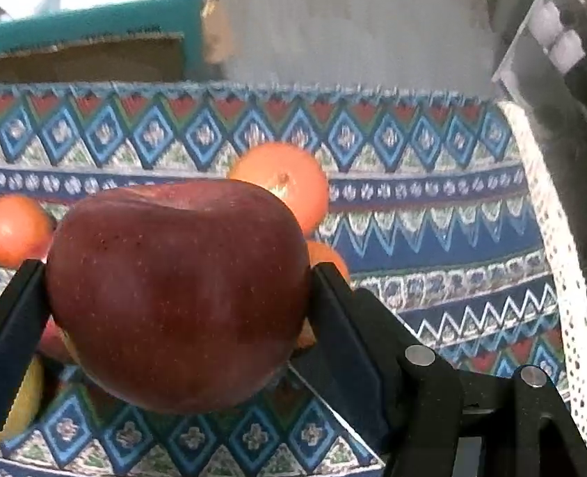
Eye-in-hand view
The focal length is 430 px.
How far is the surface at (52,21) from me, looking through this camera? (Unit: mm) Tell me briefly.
The surface at (52,21) appears at a camera distance of 360 millimetres.
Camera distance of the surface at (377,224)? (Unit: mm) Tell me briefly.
Seen from the camera, the surface at (377,224) lies at a depth of 316 millimetres.
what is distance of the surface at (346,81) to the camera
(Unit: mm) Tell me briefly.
The distance between the lens and the surface at (346,81) is 901 millimetres.
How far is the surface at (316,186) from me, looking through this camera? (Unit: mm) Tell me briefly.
In camera coordinates, the surface at (316,186) has a depth of 259 millimetres.
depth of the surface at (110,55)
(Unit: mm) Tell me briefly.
The camera sees the surface at (110,55) at a depth of 432 millimetres.
